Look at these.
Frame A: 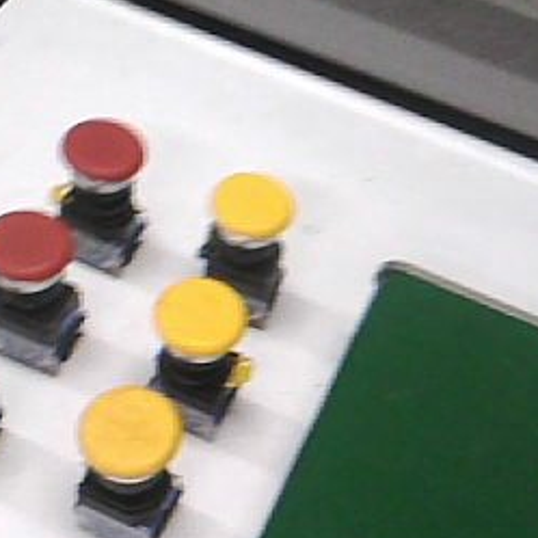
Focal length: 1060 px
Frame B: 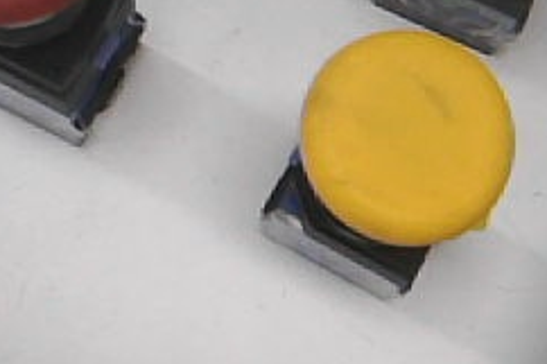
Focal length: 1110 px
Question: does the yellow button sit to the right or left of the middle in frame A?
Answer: Left

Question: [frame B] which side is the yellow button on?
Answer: Right

